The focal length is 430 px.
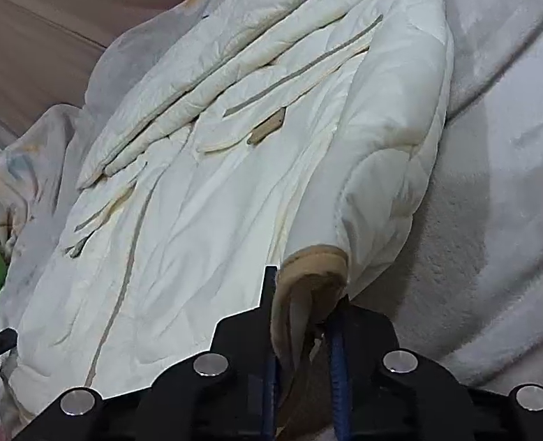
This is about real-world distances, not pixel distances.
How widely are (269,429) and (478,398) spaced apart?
0.041m

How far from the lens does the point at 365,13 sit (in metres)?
0.240

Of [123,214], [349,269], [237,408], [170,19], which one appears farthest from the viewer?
[170,19]

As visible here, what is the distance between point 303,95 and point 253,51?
3.52 inches

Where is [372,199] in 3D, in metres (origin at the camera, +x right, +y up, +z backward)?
(0.026, 0.005, -0.109)

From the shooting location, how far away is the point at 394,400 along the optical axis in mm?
74

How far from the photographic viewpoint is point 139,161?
1.308ft

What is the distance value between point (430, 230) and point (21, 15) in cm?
98.0

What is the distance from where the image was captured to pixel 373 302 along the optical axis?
0.489ft

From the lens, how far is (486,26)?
174 millimetres

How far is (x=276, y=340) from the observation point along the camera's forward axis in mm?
93

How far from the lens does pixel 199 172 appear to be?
0.284m

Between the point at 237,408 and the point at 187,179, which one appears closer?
the point at 237,408

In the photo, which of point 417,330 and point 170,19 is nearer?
point 417,330

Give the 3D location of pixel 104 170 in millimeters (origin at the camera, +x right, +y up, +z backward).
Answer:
(-198, 55, -482)

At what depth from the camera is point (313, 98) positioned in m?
0.233

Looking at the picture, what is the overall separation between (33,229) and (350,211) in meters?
0.812

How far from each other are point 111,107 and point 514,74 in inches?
29.81

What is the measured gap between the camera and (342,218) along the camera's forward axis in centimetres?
10.1

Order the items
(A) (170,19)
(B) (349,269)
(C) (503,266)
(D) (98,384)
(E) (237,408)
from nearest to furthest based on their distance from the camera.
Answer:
1. (E) (237,408)
2. (B) (349,269)
3. (C) (503,266)
4. (D) (98,384)
5. (A) (170,19)

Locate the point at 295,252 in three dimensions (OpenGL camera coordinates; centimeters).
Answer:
(0.5, -0.7, -9.6)

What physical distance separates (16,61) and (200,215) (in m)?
0.923

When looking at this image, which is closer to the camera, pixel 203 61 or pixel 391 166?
pixel 391 166
